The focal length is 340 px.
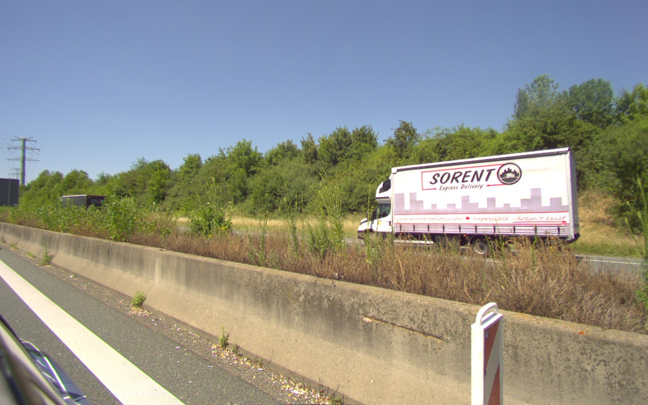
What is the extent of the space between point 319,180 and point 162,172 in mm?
45287

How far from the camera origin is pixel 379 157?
3061cm

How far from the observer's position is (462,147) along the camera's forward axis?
2658 centimetres

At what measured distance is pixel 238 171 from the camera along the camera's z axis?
48.5m

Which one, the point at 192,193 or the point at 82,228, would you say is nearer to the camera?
the point at 82,228

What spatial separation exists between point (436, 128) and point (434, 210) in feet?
58.1

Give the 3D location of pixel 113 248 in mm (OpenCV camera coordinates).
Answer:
(-3847, 860, 6301)

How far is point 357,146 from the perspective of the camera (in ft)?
107

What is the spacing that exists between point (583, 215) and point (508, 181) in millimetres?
2439

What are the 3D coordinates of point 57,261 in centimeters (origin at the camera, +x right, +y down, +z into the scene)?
(-664, 147, 854)

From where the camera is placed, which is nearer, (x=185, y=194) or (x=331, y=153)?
(x=331, y=153)

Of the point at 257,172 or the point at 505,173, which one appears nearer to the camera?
the point at 505,173

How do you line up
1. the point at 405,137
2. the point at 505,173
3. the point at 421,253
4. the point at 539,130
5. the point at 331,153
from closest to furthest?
1. the point at 505,173
2. the point at 421,253
3. the point at 539,130
4. the point at 405,137
5. the point at 331,153

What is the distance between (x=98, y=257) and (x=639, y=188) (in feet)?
47.1

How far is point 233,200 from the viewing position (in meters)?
43.8

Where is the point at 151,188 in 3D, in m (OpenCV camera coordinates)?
(-31.56, -2.42, 63.54)

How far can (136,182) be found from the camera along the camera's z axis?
6541cm

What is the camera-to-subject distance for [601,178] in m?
10.5

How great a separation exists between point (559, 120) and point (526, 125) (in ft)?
6.83

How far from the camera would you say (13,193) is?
967 inches

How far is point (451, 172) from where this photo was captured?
44.5ft

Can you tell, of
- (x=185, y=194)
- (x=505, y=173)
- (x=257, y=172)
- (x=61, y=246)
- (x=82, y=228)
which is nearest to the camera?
(x=82, y=228)

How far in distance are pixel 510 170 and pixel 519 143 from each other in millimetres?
15616
